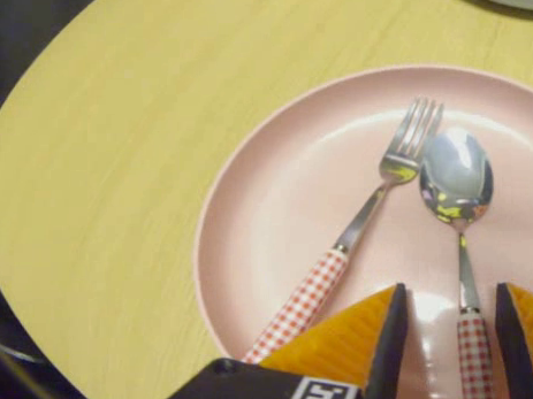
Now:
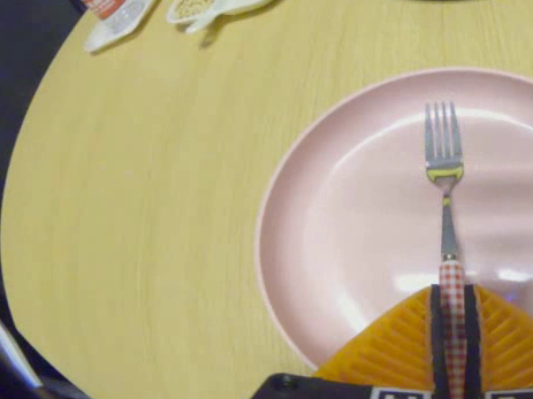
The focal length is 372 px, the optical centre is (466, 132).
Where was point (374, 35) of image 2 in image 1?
[426, 28]
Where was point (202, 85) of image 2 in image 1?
[243, 30]
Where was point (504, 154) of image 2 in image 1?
[509, 177]
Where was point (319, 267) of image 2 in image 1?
[265, 230]
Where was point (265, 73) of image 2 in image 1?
[306, 34]
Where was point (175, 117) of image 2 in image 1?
[206, 52]
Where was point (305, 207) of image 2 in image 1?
[280, 167]
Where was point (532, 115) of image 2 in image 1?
out of view
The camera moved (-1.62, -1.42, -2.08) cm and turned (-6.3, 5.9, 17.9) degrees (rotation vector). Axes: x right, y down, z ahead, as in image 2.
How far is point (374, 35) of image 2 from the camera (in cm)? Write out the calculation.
In image 1: (426, 28)
Lens distortion: too large to triangulate
Depth ≈ 27.3 cm
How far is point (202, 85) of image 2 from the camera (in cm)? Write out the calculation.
In image 1: (243, 30)
Lens distortion: too large to triangulate
Depth ≈ 25.2 cm
